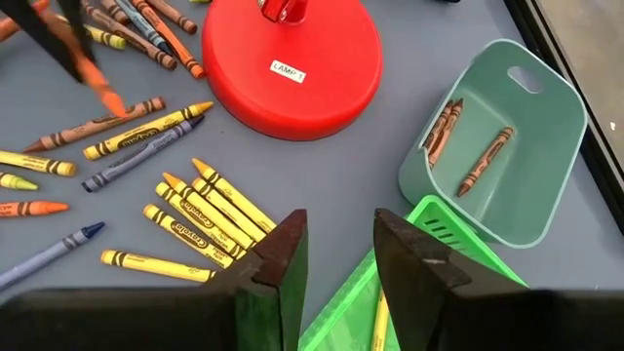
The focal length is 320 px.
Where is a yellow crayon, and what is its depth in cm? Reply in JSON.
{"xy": [146, 131], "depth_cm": 22.4}
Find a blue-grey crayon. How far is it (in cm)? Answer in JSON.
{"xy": [131, 161], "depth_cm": 21.8}
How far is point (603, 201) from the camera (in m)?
0.317
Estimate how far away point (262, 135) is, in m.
0.250
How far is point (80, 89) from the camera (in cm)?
22.5
